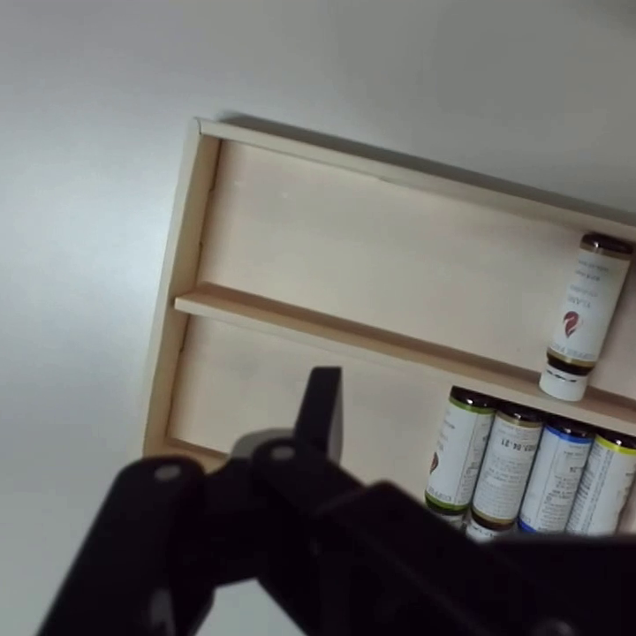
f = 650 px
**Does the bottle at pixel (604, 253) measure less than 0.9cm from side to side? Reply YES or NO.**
NO.

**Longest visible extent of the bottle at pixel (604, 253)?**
About 8.0cm.

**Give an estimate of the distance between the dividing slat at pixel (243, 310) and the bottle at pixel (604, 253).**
About 17.6cm.

